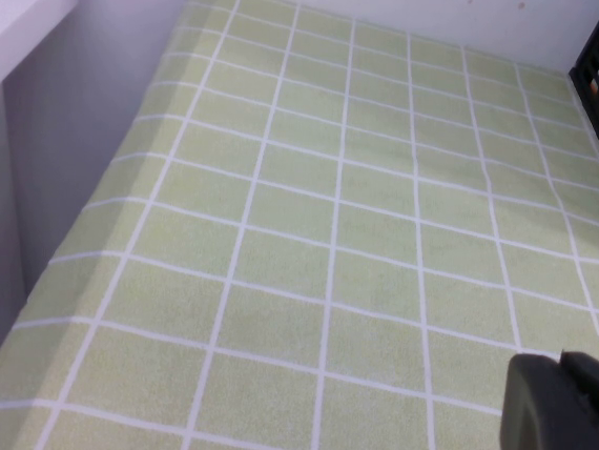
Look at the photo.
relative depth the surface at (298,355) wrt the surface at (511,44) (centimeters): -27.7
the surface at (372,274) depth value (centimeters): 31.5
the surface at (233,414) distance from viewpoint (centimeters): 24.2
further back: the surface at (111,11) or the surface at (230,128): surface at (111,11)
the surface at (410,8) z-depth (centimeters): 53.3
